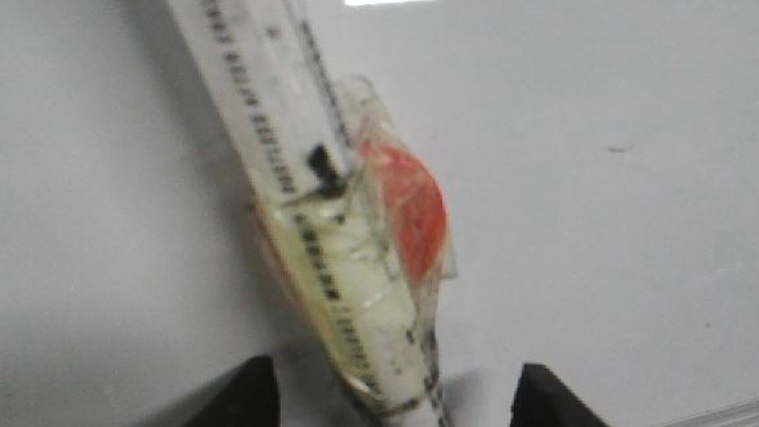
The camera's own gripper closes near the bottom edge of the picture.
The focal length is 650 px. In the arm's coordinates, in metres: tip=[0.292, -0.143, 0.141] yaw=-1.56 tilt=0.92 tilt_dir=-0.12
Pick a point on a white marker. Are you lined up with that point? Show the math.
White marker: pixel (358, 301)
Spot straight below the gripper: (394, 407)
Error right in the image ≈ -0.012 m
Error up in the image ≈ 0.005 m
Image right, in the arm's axes = (cos(yaw), sin(yaw)) = (cos(-1.56), sin(-1.56)) = (0.011, -1.000)
Image up, in the arm's axes = (-sin(yaw), cos(yaw)) = (1.000, 0.011)
Move = error right × image right + error up × image up = -0.012 × (0.011, -1.000) + 0.005 × (1.000, 0.011) = (0.005, 0.012) m
Target = tip + move = (0.292, -0.143) + (0.005, 0.012) = (0.297, -0.131) m
Distance to move = √(0.005² + 0.012²) = 0.013 m
Lined up (within 0.02 m)? 0.013 < 0.02, so yes
